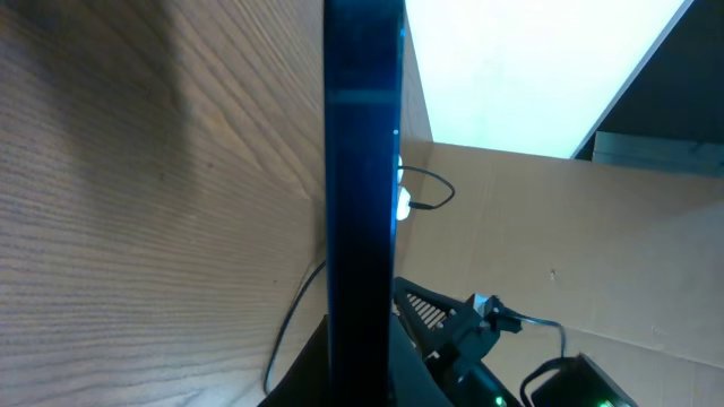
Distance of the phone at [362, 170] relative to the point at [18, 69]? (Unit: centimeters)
Straight line: 16.2 cm.
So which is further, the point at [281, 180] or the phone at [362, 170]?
The point at [281, 180] is further away.
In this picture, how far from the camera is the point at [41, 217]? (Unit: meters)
Approximately 0.155 m.
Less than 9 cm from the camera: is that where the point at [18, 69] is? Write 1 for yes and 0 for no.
0
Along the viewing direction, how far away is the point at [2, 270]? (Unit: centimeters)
The depth is 14.6 cm.
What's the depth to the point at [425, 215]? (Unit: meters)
The point at [425, 215] sits about 1.026 m away.
